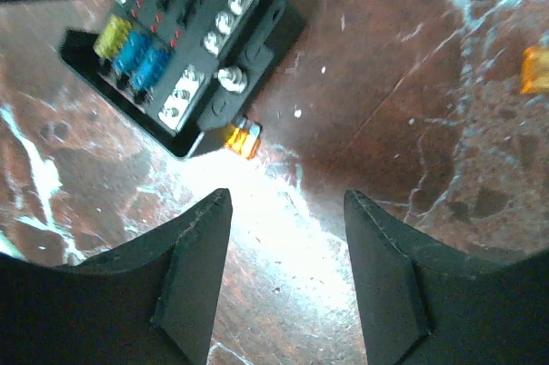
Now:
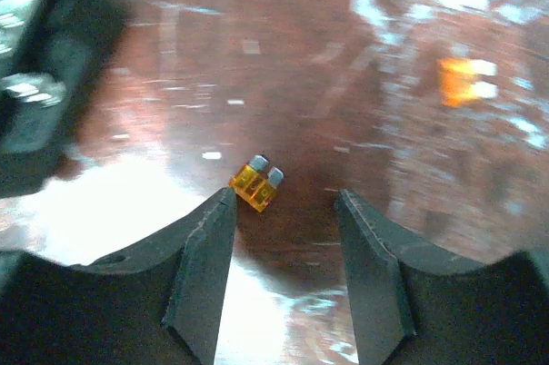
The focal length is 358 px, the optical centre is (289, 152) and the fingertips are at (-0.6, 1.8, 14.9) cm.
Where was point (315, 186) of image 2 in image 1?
[385, 152]
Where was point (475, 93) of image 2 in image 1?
out of view
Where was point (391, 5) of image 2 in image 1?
out of view
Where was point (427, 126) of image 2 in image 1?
[498, 110]
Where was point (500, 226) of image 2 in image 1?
out of view
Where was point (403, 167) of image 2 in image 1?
[467, 145]
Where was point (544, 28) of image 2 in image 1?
out of view
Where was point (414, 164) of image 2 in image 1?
[479, 143]
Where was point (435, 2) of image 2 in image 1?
out of view
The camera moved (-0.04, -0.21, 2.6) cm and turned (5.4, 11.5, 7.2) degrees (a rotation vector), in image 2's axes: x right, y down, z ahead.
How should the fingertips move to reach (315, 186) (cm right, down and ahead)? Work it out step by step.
Match in image 1: (385, 152)
Lens distortion: small
Without the rotation = (385, 152) rotated by (-5.4, -11.5, -7.2) degrees = (313, 178)
Disparity in y = 178 − 186 = -8 px, too small to triangulate
Depth by eye ≈ 15.2 cm
Right of the camera = (x − centre x) × depth / focal length = (315 − 289) × 15.2 / 358 = 1.1 cm
Down from the camera = (y − centre y) × depth / focal length = (186 − 152) × 15.2 / 358 = 1.4 cm
Offset = (right, down, depth) − fingertips = (1.1, 1.4, 15.2) − (-0.6, 1.8, 14.9) = (1.7, -0.4, 0.3) cm
If I closed now, would that point be between the fingertips? yes
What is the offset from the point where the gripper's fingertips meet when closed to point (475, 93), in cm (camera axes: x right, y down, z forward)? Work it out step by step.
Match in image 1: out of view, so can't triangulate
Depth by eye ≈ 14.6 cm
Right of the camera = (x − centre x) × depth / focal length = (475 − 289) × 14.6 / 358 = 7.6 cm
Down from the camera = (y − centre y) × depth / focal length = (93 − 152) × 14.6 / 358 = -2.4 cm
Offset = (right, down, depth) − fingertips = (7.6, -2.4, 14.6) − (-0.6, 1.8, 14.9) = (8.2, -4.2, -0.3) cm
If I closed now, would that point be between the fingertips? no
